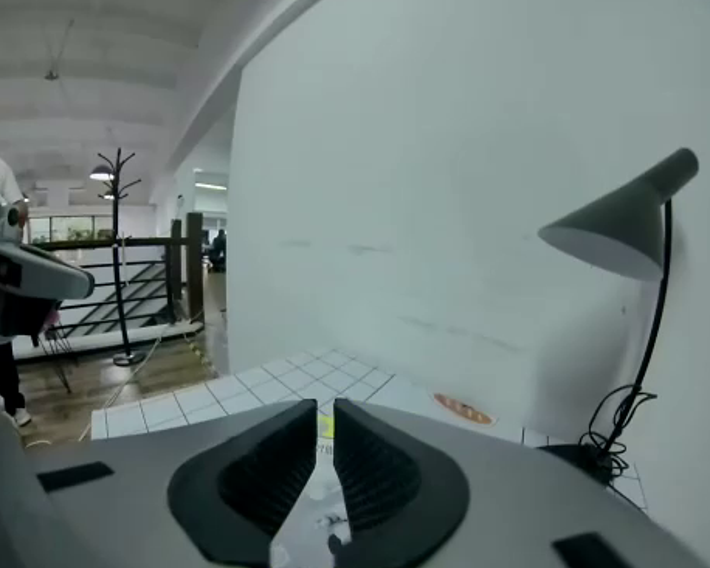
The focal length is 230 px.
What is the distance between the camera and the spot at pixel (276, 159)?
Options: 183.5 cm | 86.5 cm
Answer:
86.5 cm
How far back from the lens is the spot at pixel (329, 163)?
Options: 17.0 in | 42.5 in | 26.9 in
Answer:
26.9 in
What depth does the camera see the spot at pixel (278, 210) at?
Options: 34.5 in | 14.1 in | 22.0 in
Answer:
34.5 in
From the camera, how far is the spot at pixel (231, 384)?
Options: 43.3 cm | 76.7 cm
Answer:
43.3 cm
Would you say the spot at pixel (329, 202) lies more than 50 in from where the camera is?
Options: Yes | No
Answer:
No
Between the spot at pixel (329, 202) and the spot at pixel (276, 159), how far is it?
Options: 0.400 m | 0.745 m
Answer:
0.400 m
